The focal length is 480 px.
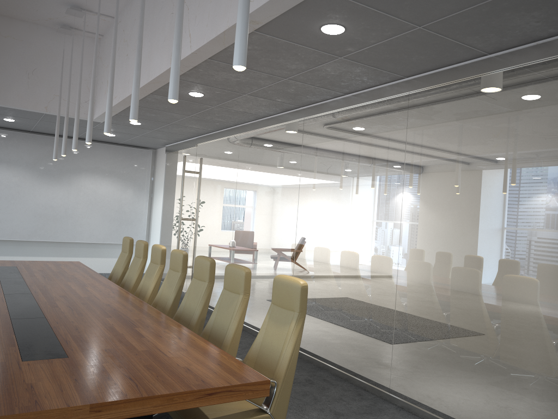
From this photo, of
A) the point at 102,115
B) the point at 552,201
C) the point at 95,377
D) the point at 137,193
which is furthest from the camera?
the point at 137,193

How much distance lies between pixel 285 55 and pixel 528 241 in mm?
2817

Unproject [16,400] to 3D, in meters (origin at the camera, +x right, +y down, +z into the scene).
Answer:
(-1.29, 0.93, 2.37)

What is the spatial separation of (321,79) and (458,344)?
317cm

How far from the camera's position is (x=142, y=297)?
655 centimetres

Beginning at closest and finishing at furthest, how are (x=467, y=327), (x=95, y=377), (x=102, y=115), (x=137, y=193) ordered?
(x=95, y=377) < (x=467, y=327) < (x=102, y=115) < (x=137, y=193)

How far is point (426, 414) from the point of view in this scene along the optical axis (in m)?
4.75

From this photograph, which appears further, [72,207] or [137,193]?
[137,193]

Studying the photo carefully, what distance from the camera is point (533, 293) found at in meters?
3.95

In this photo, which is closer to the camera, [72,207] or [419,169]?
[419,169]

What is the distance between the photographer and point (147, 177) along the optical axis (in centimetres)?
1262

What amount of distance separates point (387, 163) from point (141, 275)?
13.0 ft

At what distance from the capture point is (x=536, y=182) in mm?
3997

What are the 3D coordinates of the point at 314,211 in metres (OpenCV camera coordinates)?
(0.48, 0.03, 6.60)

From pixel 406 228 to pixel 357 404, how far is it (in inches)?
75.3

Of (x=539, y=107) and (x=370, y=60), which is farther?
(x=370, y=60)

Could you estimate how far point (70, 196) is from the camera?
38.2 ft

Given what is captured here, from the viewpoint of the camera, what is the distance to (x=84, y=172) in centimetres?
1180

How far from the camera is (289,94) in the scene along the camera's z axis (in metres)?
6.30

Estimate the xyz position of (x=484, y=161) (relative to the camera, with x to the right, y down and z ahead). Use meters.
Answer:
(1.88, -0.44, 4.42)

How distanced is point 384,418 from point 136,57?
4.09m

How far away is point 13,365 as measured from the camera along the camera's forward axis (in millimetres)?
2857

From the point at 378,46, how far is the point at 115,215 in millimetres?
9442
